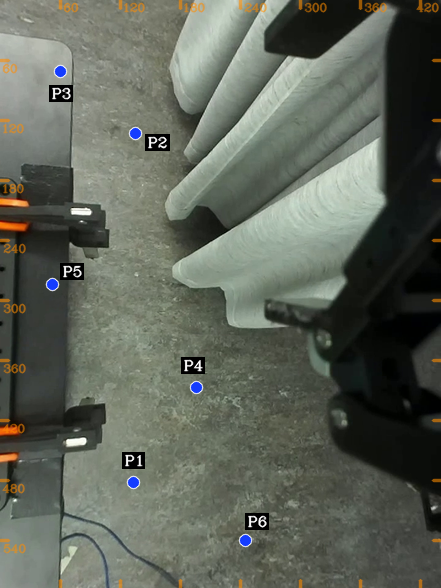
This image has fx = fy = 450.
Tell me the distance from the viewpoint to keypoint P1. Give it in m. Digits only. 1.35
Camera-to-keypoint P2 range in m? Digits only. 1.43
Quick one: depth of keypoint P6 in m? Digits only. 1.43
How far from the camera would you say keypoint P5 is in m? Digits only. 0.42
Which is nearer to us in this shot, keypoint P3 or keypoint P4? keypoint P3
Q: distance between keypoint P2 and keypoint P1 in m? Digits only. 1.07
